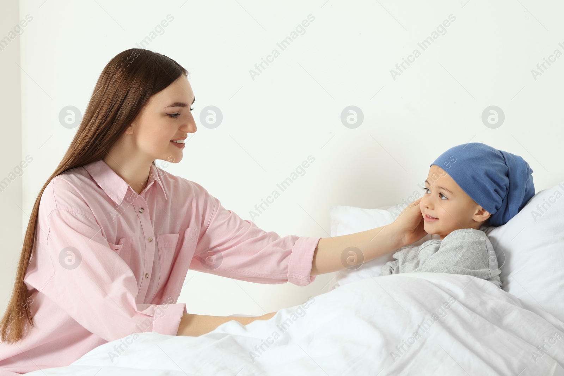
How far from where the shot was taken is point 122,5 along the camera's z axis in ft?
6.71

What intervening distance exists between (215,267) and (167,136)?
18.0 inches

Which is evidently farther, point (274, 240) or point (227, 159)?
point (227, 159)

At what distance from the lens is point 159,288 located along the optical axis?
1373mm

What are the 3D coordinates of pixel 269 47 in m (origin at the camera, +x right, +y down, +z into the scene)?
(-0.05, -0.52, 1.78)

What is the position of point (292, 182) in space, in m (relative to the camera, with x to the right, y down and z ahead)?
(0.04, -0.02, 1.80)

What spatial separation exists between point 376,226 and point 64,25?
1.70 metres

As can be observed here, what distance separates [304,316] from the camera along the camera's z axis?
954mm

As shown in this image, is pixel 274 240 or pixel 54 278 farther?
pixel 274 240

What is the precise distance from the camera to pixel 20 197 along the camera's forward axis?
240 centimetres

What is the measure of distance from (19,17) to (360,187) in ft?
6.01

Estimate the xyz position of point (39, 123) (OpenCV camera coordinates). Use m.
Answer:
(-1.18, -0.31, 2.31)

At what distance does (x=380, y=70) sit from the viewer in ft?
5.31

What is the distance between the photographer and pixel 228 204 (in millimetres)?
1934

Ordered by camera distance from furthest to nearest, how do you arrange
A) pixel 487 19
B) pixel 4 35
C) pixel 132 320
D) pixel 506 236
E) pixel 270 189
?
pixel 4 35 > pixel 270 189 > pixel 487 19 > pixel 506 236 > pixel 132 320

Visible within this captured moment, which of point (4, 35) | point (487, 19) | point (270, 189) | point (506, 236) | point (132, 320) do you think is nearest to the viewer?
point (132, 320)

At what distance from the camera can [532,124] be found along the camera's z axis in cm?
145

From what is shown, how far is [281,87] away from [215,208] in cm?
56

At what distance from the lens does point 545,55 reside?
142cm

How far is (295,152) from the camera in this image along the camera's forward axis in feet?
5.82

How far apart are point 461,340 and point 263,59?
127cm

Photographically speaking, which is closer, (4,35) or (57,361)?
(57,361)

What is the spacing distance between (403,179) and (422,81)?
0.33 m
